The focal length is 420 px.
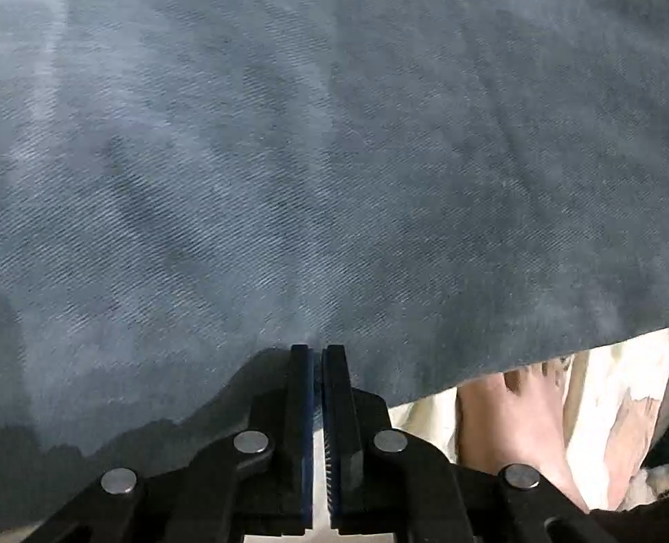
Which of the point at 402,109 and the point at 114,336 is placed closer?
the point at 114,336

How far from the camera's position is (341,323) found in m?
0.156

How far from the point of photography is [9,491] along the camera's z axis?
0.100 m

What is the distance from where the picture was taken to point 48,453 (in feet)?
0.354

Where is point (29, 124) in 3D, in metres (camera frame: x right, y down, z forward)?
(-0.095, -0.045, 0.101)

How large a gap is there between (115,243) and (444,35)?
0.179 m

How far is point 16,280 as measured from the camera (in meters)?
0.107

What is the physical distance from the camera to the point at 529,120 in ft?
0.668

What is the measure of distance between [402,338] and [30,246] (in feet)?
0.458

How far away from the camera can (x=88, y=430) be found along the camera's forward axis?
0.116 meters

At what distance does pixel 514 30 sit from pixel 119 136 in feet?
0.731

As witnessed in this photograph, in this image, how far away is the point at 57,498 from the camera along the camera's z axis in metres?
0.105

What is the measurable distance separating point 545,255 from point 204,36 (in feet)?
0.616

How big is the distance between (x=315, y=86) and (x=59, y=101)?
95mm

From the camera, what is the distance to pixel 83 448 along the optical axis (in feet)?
0.373

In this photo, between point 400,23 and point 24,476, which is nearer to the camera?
point 24,476

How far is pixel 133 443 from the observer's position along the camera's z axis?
121mm

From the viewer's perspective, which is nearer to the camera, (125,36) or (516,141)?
(125,36)

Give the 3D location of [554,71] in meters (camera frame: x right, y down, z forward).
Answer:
(0.138, -0.120, 0.215)

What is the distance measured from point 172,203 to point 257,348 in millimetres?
56

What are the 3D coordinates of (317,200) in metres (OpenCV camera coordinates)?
(-0.006, -0.026, 0.155)
